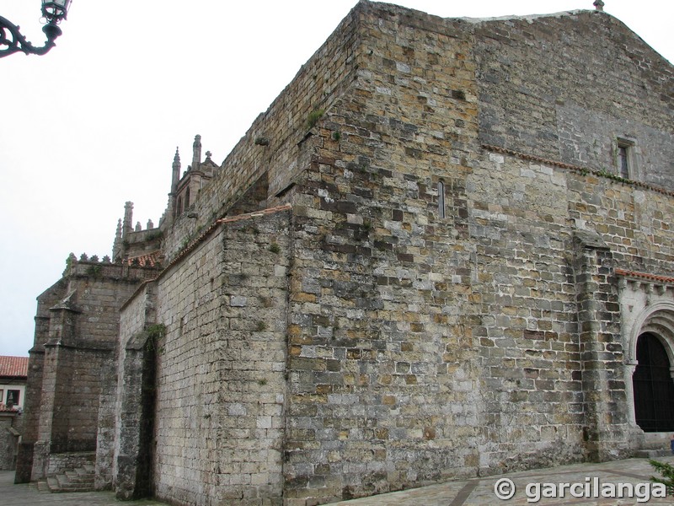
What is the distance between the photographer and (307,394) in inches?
403

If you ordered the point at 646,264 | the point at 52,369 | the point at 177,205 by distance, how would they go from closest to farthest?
the point at 646,264 < the point at 52,369 < the point at 177,205

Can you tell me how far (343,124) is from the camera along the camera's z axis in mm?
11602

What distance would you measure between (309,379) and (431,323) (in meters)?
2.48

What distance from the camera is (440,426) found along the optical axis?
1118cm

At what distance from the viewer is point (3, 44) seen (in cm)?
689

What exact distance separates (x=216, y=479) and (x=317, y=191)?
4.72m

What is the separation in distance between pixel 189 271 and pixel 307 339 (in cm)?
316

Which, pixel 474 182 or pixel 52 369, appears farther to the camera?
pixel 52 369

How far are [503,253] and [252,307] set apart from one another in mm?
5030

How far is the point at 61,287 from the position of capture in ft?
84.0

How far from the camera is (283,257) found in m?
10.7

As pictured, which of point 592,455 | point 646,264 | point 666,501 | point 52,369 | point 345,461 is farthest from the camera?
point 52,369

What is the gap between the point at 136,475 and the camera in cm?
1380

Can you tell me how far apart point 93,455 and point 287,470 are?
43.3 ft

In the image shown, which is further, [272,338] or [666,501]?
[272,338]

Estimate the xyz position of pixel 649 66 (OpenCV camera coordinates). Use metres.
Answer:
(7.51, -4.49, 16.16)

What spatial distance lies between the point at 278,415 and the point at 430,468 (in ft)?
9.04

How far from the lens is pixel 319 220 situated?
11039mm

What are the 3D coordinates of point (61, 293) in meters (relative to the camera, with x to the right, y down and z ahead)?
(-10.44, 1.55, 25.47)

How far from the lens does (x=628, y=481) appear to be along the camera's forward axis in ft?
31.6

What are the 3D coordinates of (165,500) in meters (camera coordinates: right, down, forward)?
(-3.23, 4.66, 12.65)

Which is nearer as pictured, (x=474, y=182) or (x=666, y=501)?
(x=666, y=501)
